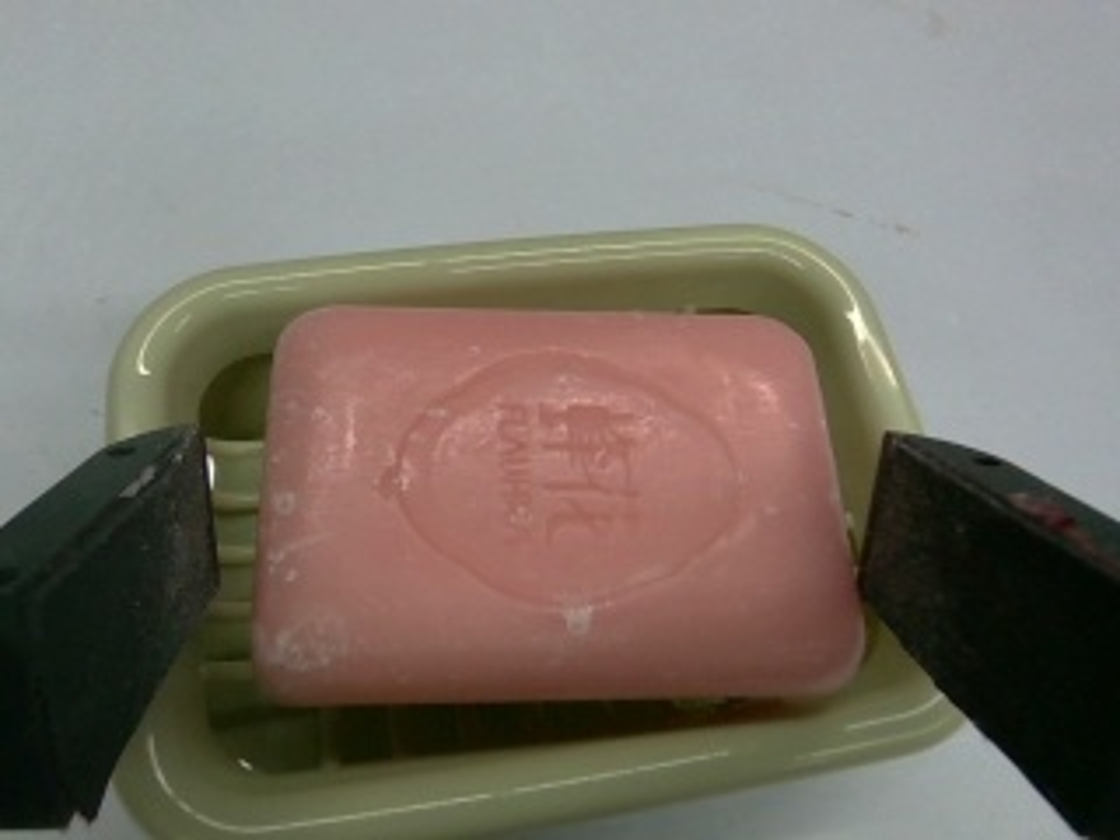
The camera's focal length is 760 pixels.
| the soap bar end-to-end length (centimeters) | 7.4 |
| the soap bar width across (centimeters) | 5.0 |
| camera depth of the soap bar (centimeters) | 9.4 |
